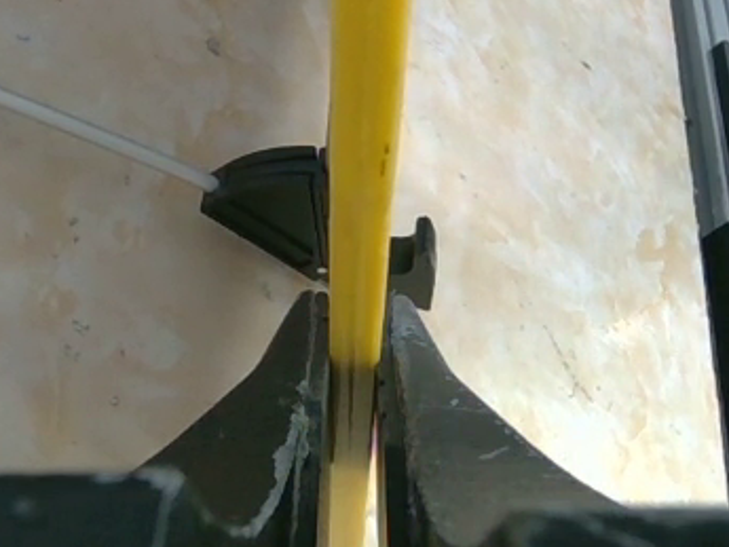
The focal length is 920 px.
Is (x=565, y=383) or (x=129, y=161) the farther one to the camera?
(x=565, y=383)

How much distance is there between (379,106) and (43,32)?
19.3 cm

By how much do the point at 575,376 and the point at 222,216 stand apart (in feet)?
0.51

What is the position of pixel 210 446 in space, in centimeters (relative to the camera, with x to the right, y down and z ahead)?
(-1.4, 1.6, 8.6)

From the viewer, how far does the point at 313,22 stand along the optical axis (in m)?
0.33

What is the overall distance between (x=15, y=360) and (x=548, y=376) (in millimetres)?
190

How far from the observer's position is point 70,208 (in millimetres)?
228

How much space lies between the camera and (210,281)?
0.25 metres

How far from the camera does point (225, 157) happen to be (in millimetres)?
270

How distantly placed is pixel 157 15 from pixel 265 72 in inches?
1.60

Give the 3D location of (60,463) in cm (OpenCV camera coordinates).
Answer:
(-6.6, 4.1, 19.9)

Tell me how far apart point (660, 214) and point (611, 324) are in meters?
0.10

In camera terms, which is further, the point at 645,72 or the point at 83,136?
the point at 645,72

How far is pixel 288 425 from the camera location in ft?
0.29

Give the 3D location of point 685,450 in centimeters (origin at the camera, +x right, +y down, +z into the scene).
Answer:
(12.6, 6.9, 36.5)

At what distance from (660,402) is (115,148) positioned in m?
0.24

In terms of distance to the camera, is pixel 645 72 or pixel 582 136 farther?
pixel 645 72

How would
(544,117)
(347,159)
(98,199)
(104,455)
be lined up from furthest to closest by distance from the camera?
(544,117), (98,199), (104,455), (347,159)

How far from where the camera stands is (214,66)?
28.5 centimetres

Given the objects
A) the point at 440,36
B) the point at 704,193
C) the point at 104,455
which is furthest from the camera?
the point at 704,193

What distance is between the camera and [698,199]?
50.0cm

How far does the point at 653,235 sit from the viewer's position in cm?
43.0

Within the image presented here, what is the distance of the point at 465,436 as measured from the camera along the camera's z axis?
0.09 meters
